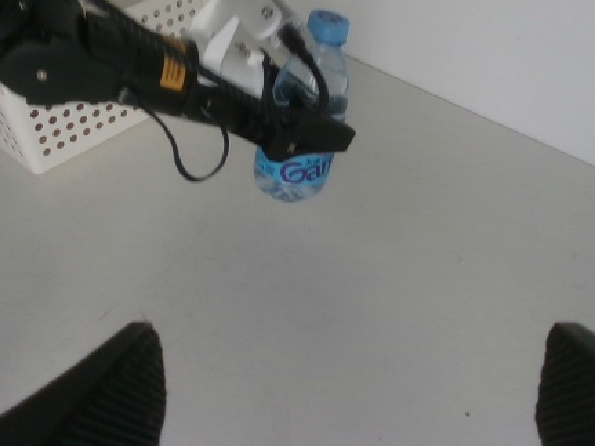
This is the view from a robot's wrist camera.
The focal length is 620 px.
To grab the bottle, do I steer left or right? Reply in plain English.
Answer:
Going by the photo, left.
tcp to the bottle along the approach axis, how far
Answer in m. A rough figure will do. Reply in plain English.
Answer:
0.38 m.
